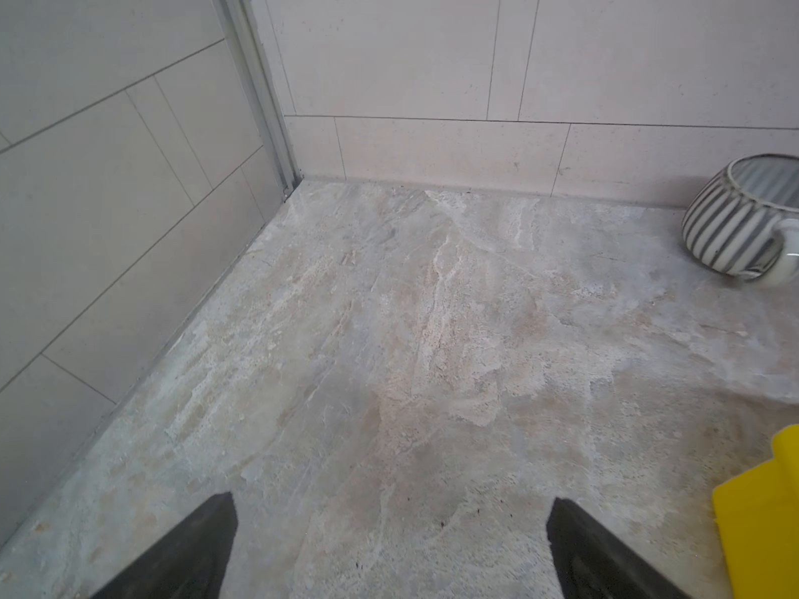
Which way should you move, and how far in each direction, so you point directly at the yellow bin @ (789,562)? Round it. 18 cm right; 8 cm down
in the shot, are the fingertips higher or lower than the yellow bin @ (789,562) higher
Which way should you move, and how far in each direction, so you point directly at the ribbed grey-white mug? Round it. 29 cm right; 3 cm up
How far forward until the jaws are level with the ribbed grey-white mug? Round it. approximately 20 cm
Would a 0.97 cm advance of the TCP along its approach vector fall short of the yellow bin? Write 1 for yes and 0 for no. 1
